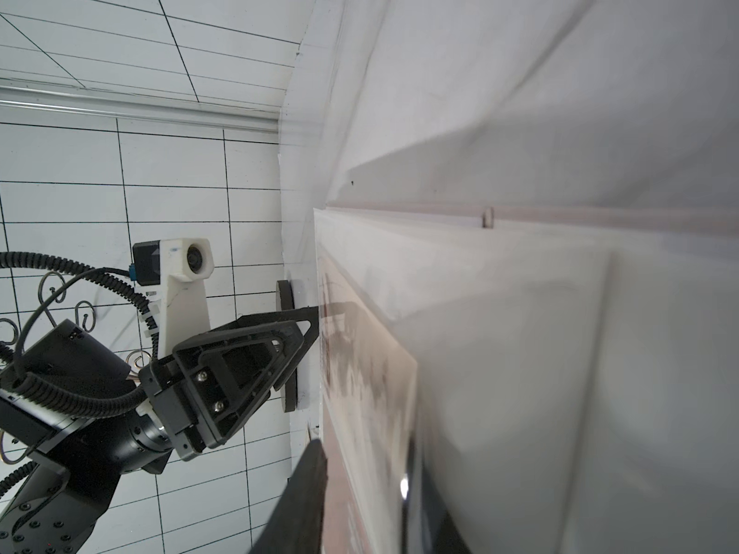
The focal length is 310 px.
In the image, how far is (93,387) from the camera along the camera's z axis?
218 mm

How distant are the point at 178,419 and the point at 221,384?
0.032 m

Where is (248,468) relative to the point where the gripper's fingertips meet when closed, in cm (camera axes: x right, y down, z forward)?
(-25.9, 33.4, 56.4)

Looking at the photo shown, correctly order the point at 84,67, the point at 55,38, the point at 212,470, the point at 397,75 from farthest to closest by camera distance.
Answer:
the point at 212,470 → the point at 84,67 → the point at 55,38 → the point at 397,75

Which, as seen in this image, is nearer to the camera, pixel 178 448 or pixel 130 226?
pixel 178 448

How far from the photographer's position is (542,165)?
0.211 ft

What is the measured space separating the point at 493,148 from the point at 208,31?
0.397m

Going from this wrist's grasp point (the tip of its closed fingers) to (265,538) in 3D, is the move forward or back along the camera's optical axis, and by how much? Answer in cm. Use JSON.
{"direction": "back", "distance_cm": 3.5}

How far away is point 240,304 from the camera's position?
2.042ft

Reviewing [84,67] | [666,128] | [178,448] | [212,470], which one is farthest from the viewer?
[212,470]

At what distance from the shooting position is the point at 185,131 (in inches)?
21.77

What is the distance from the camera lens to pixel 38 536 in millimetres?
222

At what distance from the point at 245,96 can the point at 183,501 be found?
2.413 feet

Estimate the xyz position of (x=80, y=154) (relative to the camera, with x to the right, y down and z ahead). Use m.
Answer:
(-0.488, -0.193, 0.506)

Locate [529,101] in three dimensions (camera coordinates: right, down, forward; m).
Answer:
(0.034, -0.035, 0.067)

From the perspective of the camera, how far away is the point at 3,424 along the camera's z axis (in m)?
0.206

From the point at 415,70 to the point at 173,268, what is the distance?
0.674 ft

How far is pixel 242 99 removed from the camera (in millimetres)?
518

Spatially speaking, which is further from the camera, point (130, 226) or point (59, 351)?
point (130, 226)

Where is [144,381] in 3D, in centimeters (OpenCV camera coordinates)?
(-14.5, 6.2, 19.4)

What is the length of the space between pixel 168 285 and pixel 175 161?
0.440 meters

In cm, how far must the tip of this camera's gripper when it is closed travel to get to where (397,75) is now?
12.5

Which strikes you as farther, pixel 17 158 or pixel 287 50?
pixel 17 158

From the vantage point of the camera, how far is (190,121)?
54.2 centimetres

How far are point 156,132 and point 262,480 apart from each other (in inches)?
26.91

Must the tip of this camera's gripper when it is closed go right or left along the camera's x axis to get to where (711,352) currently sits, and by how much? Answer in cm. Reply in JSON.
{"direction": "right", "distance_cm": 5.0}

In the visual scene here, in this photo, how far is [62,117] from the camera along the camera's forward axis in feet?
1.609
